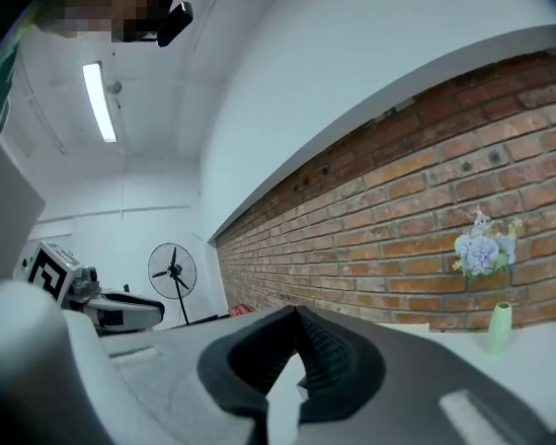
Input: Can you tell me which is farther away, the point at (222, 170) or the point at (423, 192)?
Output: the point at (222, 170)
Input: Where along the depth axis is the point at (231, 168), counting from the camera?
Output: ~115.8 cm
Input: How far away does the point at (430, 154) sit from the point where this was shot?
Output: ~27.8 cm
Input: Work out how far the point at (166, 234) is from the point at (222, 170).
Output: ~187.9 cm
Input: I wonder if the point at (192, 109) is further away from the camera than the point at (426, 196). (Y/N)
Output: Y
